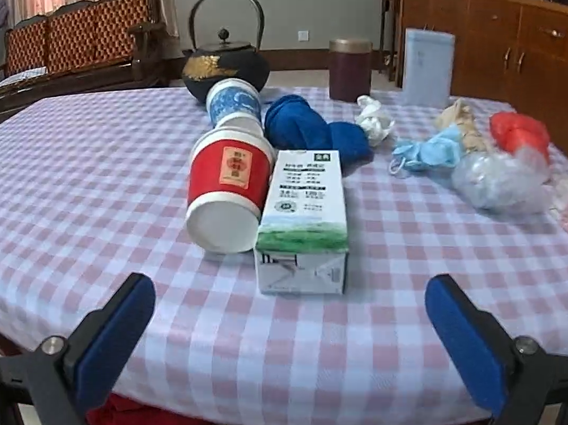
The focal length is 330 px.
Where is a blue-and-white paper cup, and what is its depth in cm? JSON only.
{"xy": [233, 103], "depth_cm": 34.0}
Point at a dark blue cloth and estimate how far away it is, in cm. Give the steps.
Location: (291, 125)
Edge pixels: (265, 115), (368, 145)
Size in the image = √((368 − 265)² + (145 − 115)²) = 107 px
Real size ≈ 11.8 cm
Depth = focal length × real size / size in the image = 330 × 11.8 / 107 = 36.4 cm
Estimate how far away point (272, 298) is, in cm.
19.2
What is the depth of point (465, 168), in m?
0.261
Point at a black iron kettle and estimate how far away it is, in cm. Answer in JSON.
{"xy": [221, 60], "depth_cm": 46.0}
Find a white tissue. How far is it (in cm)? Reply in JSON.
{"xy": [374, 122], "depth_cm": 35.0}
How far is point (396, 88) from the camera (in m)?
2.213
